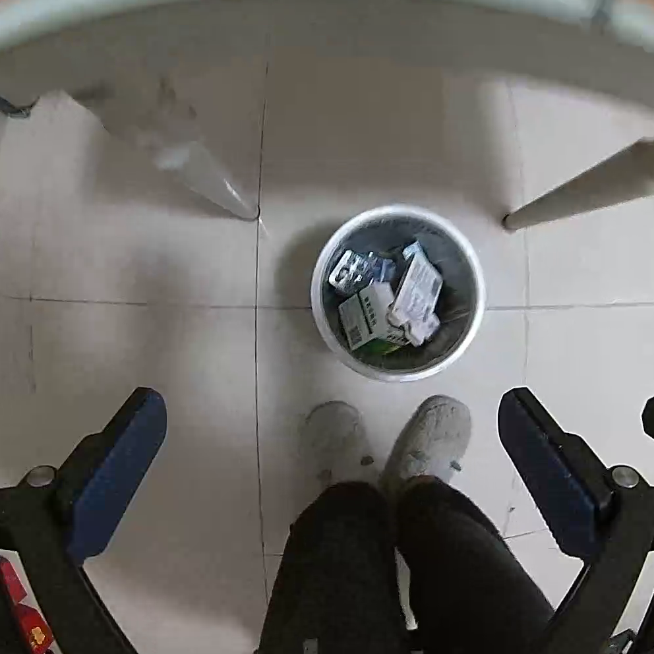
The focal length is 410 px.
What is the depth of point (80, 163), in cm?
79.1
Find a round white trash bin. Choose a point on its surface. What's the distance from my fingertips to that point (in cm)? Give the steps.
Where the fingertips would meet: at (329, 378), depth ~ 13.1 cm
Round white trash bin: at (472, 313), depth ~ 54.3 cm
Ahead = object depth - fingertip depth = 54.3 - 13.1 = 41.2 cm
Right of the fingertips ~ 20.0 cm
Down from the fingertips ~ 2.2 cm
Straight-line distance = sqrt(ahead**2 + right**2 + down**2) = sqrt(41.2**2 + 20.0**2 + 2.2**2) = 45.9 cm
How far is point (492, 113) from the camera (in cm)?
82.9
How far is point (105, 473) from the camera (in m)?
0.07
